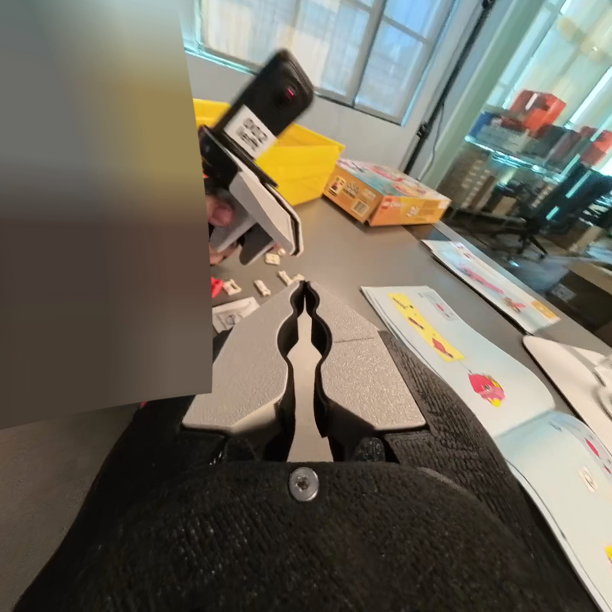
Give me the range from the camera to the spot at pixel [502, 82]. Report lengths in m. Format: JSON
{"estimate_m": 3.137}
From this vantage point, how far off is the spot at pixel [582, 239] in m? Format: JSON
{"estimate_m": 4.001}
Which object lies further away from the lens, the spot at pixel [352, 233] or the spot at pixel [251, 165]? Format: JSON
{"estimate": "spot at pixel [352, 233]"}
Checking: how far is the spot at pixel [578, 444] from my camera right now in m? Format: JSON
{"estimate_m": 0.219}
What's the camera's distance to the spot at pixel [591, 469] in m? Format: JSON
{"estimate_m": 0.207}
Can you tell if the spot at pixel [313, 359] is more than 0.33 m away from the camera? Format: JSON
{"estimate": false}
